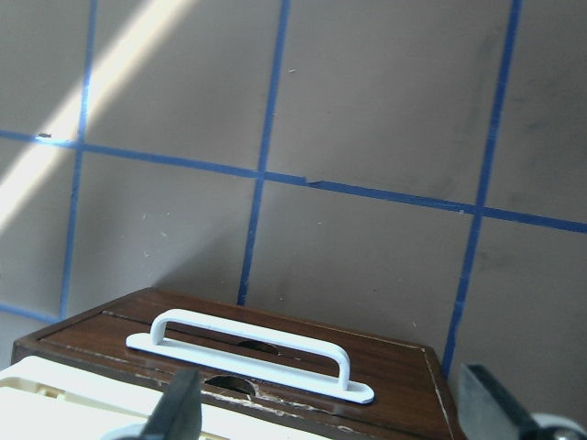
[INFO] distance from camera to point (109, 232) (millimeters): 536
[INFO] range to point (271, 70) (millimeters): 480
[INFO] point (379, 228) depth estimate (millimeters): 471
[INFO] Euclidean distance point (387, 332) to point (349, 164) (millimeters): 192
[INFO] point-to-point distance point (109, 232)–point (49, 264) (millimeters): 101
